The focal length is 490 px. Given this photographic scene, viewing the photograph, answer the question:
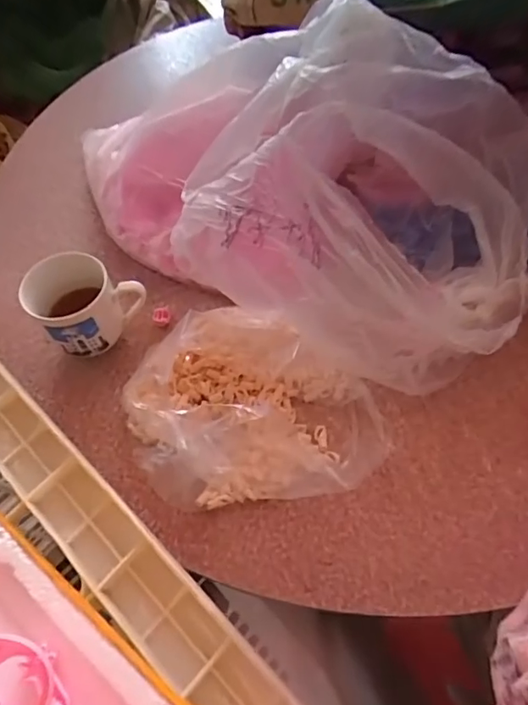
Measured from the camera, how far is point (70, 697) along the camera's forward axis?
0.917 ft

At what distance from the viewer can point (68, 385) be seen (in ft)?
1.640

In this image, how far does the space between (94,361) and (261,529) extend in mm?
242

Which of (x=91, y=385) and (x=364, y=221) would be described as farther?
(x=91, y=385)

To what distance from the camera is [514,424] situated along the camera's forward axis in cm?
47.0

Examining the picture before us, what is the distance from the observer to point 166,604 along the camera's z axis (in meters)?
0.331

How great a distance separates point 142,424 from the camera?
0.457 metres

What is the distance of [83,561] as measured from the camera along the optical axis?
34.5 cm

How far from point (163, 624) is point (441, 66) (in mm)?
526

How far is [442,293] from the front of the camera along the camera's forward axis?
1.615 ft

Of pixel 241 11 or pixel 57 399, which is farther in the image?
pixel 241 11

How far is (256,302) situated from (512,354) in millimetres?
276

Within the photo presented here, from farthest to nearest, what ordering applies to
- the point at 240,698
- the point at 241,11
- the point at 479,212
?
the point at 241,11, the point at 479,212, the point at 240,698

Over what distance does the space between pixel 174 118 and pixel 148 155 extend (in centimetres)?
4.8

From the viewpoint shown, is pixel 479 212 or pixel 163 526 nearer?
pixel 163 526

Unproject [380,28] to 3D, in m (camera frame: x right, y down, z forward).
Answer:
(0.110, -0.304, 0.444)

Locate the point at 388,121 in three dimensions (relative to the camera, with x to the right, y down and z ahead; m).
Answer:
(0.120, -0.223, 0.459)

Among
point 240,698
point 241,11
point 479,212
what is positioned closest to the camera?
point 240,698

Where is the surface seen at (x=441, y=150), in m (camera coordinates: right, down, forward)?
(0.180, -0.205, 0.484)

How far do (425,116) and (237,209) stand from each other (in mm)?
221

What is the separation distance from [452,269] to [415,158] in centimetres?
12.4

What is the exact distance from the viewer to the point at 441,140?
481mm

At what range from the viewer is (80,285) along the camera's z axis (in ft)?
1.607
